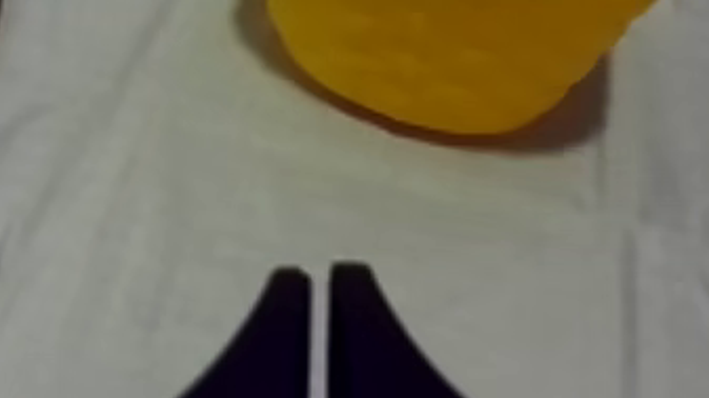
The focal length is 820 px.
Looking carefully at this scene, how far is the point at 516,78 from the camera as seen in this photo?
0.324 m

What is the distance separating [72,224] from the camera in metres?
0.304

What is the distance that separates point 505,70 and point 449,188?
58 millimetres

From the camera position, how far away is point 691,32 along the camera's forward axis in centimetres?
45.2

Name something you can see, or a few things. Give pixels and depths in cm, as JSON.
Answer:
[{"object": "basket", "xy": [463, 17], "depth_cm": 29.6}]

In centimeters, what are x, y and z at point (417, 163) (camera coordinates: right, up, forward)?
(2.7, 1.5, 35.2)

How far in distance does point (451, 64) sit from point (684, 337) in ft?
0.493

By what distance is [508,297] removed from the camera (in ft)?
1.042

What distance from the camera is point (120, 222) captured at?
30.8 cm

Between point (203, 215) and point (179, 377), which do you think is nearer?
point (179, 377)

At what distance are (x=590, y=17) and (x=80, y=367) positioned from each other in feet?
0.735

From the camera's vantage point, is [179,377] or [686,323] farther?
[686,323]

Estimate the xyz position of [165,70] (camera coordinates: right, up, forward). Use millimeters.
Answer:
(-86, 57, 360)

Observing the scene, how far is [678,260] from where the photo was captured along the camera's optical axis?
1.129 ft

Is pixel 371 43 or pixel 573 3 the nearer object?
pixel 573 3

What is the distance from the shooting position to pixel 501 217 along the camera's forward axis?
0.342 meters

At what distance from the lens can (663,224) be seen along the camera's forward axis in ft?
1.166

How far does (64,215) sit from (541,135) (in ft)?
0.708
